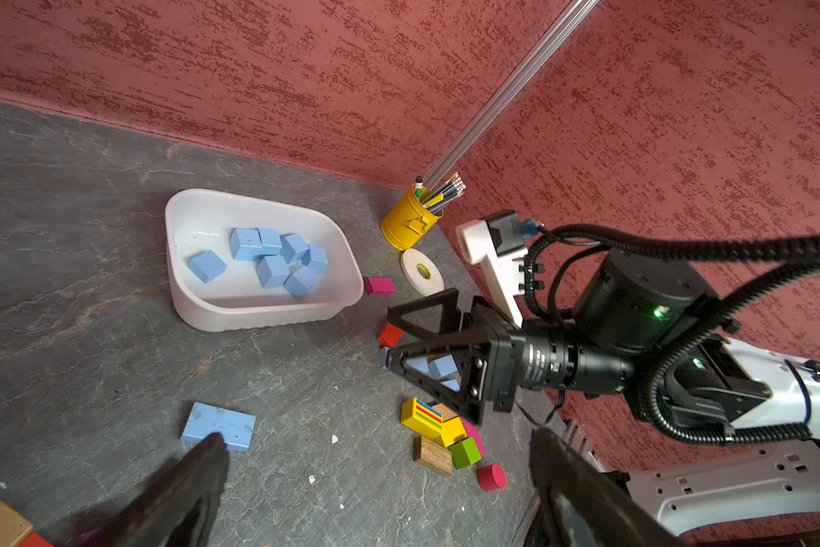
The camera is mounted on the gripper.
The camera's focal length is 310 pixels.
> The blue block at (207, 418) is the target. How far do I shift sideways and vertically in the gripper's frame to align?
left: 16.3 centimetres, down: 16.1 centimetres
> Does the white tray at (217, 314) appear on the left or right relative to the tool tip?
left
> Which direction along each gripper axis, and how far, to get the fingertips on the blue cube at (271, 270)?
left: 14.3 centimetres, down: 9.6 centimetres, forward: 30.4 centimetres
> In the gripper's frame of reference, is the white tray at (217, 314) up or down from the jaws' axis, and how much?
down: 8.4 centimetres
